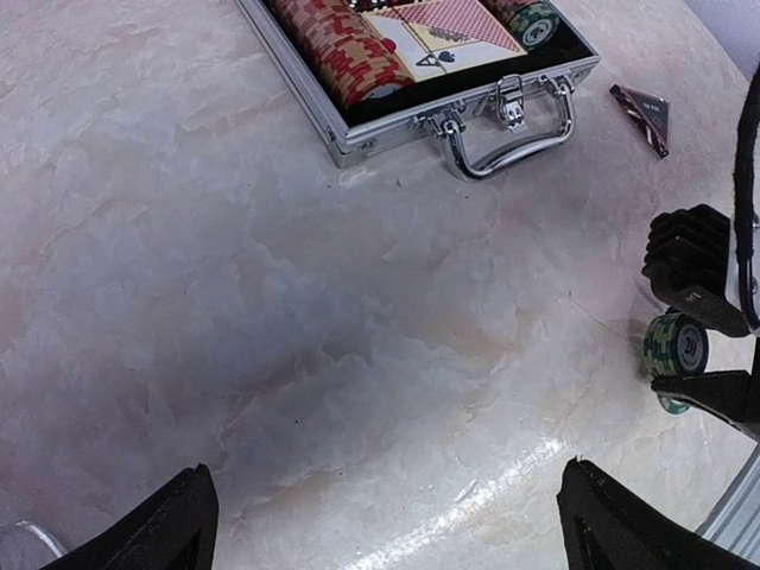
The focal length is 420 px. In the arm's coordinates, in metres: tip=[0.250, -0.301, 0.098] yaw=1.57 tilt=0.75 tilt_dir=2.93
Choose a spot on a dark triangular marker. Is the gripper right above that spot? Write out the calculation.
Dark triangular marker: pixel (647, 112)
Spot straight below the gripper: (346, 450)
Error right in the image ≈ 0.232 m
Error up in the image ≈ 0.224 m
Image right, in the arm's axes = (cos(yaw), sin(yaw)) = (cos(1.57), sin(1.57)) = (0.001, 1.000)
Image up, in the arm's axes = (-sin(yaw), cos(yaw)) = (-1.000, 0.001)
Move = error right × image right + error up × image up = 0.232 × (0.001, 1.000) + 0.224 × (-1.000, 0.001) = (-0.224, 0.232) m
New position = tip + move = (0.250, -0.301) + (-0.224, 0.232) = (0.026, -0.069) m
Length of the move = √((-0.224)² + 0.232²) = 0.322 m
Lined up (within 0.02 m)? 0.322 ≥ 0.02, so no
